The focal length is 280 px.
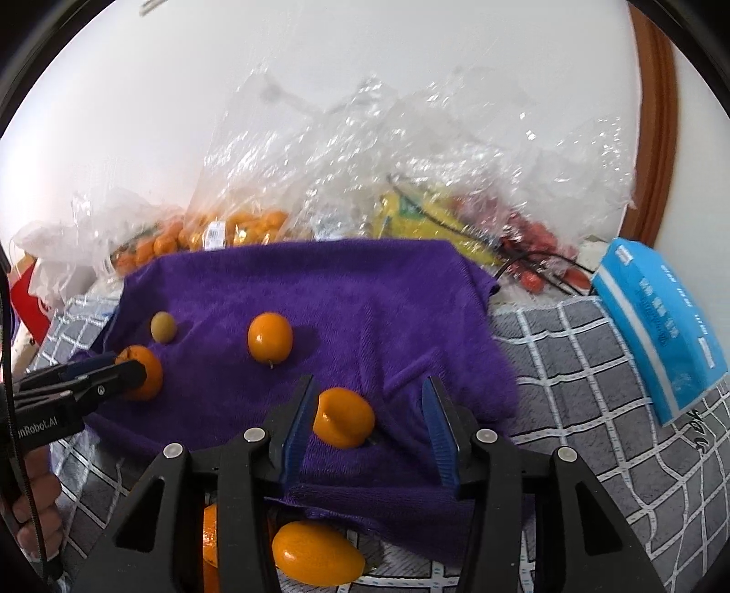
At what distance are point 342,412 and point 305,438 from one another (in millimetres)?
48

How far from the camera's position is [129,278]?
227 millimetres

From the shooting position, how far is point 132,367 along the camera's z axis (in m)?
0.140

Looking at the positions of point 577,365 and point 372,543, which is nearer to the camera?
point 372,543

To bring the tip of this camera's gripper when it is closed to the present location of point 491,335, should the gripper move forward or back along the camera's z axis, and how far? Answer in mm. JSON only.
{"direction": "forward", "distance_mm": 24}

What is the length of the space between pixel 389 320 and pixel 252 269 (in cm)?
14.5

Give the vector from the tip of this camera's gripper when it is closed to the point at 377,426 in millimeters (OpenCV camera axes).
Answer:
(3, 27, 18)

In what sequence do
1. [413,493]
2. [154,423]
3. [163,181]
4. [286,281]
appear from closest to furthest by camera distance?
[413,493], [154,423], [286,281], [163,181]

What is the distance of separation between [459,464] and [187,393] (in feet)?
0.619

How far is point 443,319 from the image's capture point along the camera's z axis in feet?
0.633

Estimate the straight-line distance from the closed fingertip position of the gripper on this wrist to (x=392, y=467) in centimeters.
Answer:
4.5

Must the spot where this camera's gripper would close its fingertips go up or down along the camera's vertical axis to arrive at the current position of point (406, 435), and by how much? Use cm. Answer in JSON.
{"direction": "down", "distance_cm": 3.0}

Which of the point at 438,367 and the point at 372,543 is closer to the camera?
the point at 372,543

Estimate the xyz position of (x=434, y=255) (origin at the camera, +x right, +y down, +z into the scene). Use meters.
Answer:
(0.053, -0.046, 0.227)

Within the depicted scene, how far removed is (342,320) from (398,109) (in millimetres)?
201

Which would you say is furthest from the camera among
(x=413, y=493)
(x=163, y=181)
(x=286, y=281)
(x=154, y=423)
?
(x=163, y=181)

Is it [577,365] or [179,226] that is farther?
[179,226]

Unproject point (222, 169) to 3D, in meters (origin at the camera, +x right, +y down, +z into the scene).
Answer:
(-0.188, -0.180, 0.290)

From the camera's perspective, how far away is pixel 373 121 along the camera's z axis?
0.835ft

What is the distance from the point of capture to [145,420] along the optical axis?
5.80 inches

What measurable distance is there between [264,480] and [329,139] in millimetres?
323

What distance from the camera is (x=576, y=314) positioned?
192mm

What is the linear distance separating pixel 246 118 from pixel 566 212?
0.391 m

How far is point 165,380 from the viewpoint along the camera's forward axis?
0.175 metres

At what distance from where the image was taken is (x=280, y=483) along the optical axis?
0.061 meters

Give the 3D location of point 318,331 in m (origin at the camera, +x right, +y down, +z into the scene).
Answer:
(-0.039, 0.015, 0.209)

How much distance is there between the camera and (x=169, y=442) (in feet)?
0.448
